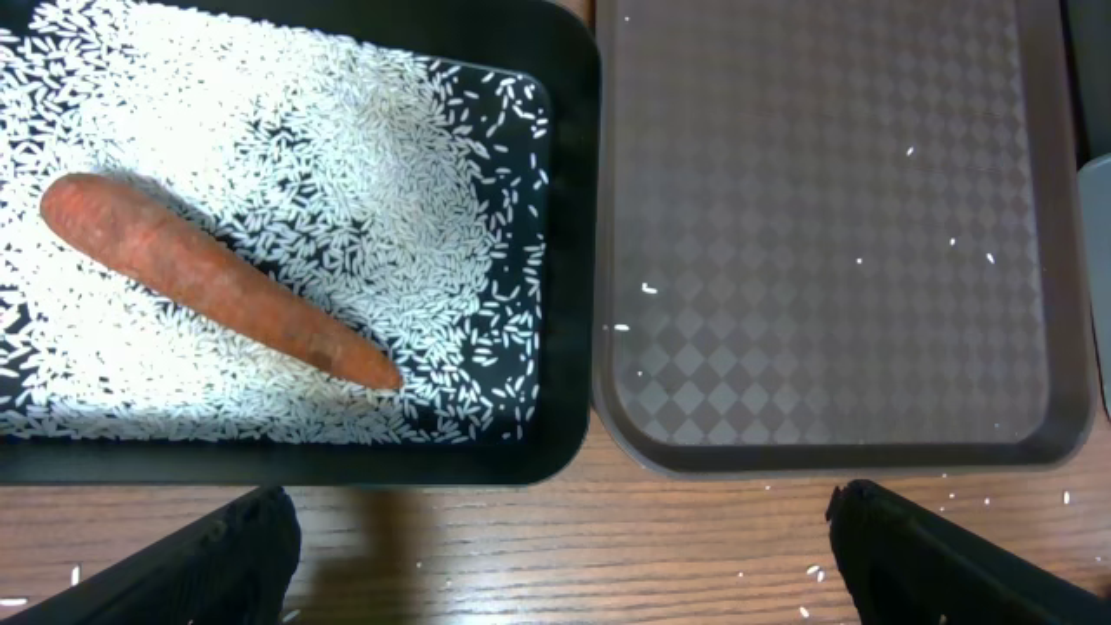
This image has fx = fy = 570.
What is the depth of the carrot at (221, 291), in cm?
19.0
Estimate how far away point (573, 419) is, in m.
0.213
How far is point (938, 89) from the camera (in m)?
0.327
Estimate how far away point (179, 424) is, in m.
0.202
